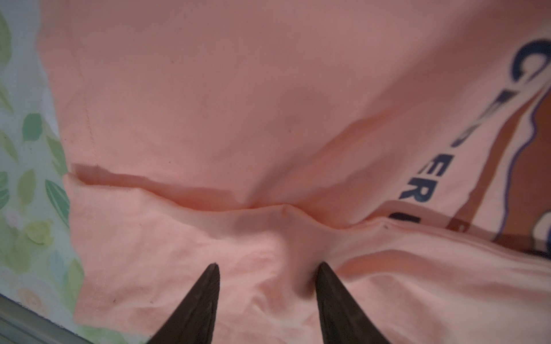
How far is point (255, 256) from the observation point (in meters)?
0.115

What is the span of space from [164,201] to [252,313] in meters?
0.088

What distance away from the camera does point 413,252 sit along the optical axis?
0.096 meters

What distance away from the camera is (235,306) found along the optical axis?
12.8 cm

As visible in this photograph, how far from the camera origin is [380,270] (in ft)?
0.321

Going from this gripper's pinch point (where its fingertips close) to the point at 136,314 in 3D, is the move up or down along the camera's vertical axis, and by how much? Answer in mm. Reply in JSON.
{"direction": "down", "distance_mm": 57}

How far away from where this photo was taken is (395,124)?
0.291 ft

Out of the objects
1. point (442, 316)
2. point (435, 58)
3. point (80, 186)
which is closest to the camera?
point (435, 58)

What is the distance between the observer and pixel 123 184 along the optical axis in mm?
131

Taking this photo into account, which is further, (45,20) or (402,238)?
(45,20)

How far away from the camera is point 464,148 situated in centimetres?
8.5

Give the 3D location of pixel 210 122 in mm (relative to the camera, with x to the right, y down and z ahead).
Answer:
(-32, -22, 108)

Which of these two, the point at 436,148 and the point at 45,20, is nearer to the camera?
the point at 436,148

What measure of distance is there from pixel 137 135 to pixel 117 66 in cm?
3.8

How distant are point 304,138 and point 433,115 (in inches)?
2.22

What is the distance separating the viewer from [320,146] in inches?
3.87

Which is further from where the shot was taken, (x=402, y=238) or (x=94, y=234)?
(x=94, y=234)

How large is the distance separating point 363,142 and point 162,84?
0.111 meters

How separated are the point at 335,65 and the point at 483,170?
7.9 centimetres

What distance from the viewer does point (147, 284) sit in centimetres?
13.9

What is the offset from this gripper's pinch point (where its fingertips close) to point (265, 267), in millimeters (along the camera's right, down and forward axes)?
(-2, 5, 20)

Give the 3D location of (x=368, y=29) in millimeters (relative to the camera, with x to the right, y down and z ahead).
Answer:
(43, -54, 83)

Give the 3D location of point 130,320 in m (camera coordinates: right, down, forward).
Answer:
(-0.108, 0.113, 0.151)

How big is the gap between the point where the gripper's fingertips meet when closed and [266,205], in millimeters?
34

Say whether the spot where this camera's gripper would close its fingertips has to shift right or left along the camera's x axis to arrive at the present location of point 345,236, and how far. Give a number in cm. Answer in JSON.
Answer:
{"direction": "right", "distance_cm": 3.8}

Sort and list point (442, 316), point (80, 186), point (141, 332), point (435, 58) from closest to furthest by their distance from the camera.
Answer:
point (435, 58) < point (442, 316) < point (80, 186) < point (141, 332)
